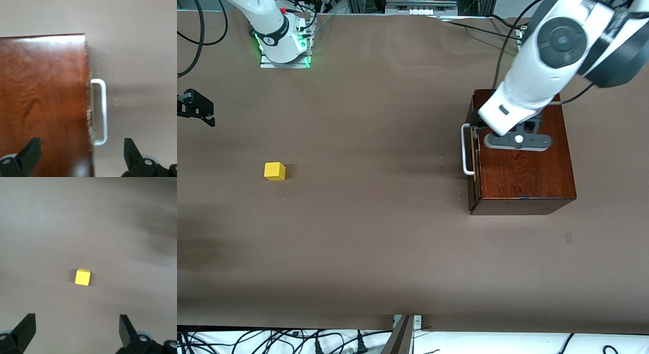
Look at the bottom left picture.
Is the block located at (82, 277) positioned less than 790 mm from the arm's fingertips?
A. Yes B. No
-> A
